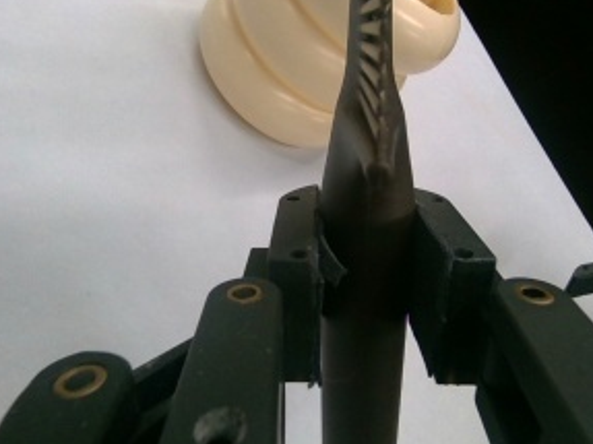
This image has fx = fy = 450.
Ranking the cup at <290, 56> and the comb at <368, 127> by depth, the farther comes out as the cup.
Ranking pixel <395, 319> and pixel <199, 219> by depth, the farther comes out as pixel <199, 219>.
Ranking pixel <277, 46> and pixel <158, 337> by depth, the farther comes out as pixel <277, 46>.
